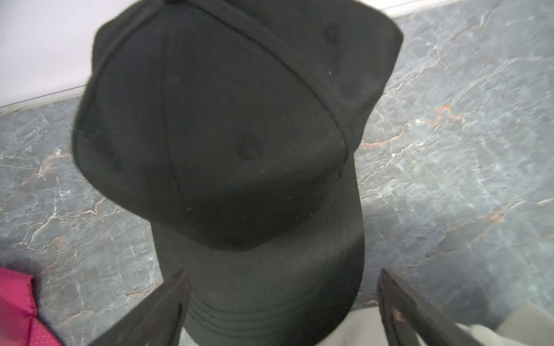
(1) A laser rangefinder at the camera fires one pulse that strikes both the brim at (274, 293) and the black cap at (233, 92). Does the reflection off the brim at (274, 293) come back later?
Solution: Yes
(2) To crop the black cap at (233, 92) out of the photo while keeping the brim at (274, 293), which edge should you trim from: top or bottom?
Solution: Top
